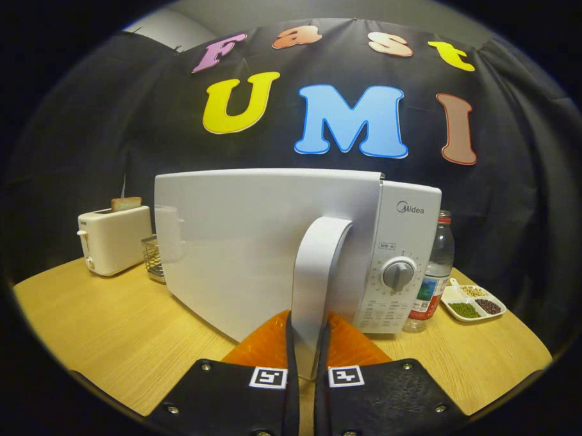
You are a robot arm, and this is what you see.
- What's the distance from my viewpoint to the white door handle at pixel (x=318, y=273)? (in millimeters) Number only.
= 105
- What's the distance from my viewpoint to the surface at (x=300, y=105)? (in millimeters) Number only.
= 566
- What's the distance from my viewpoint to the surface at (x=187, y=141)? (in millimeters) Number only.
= 676
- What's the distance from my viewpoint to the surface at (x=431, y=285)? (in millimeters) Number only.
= 226
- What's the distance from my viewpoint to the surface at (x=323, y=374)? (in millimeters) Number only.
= 62
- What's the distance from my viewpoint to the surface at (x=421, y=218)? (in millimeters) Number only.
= 194
